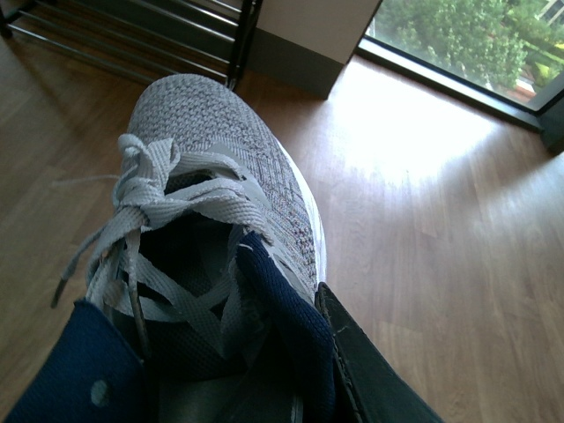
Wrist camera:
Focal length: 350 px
point (377, 114) farther than point (304, 312) by (centimeters): 103.4
depth to point (211, 123) (centimeters): 14.8
point (440, 302) depth (from camera) (centimeters): 76.4
farther item, point (399, 118) vs point (346, 353): point (399, 118)
distance camera to point (498, 177) (centimeters): 112.9
true distance point (498, 177) to point (304, 312) (centimeters): 128.0
